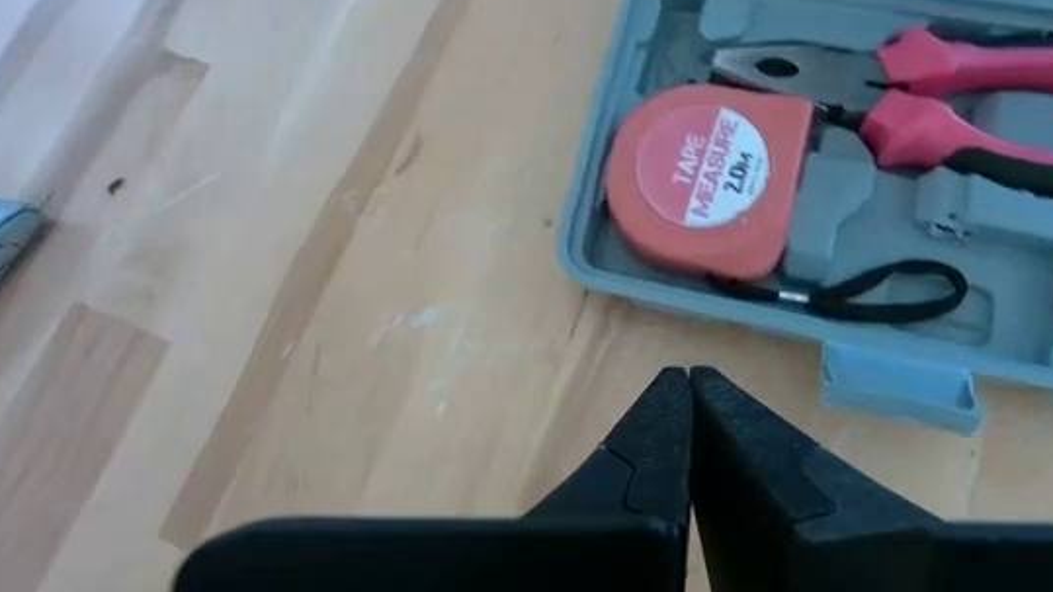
(1) Not the length, the width: how wide is the tape measure seen at (710,149)?
Solution: It's about 0.061 meters across.
